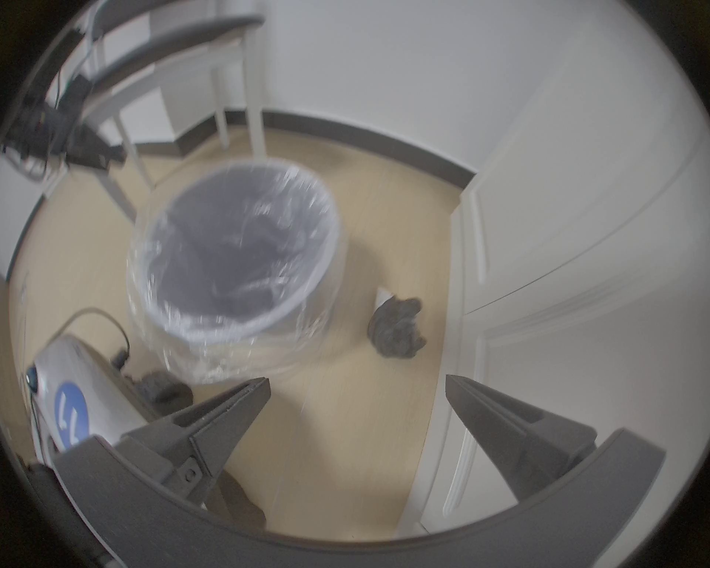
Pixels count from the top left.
point (379,260) depth value ... 48 cm
point (230,279) camera range ... 29 cm
z offset point (388,285) from point (281,355) ... 11 cm
proximity winner point (480,338) vs point (456,402) ... Point (456,402)
lens-to-point (478,389) distance ... 7 cm
real distance point (478,389) to point (230,279) ... 35 cm
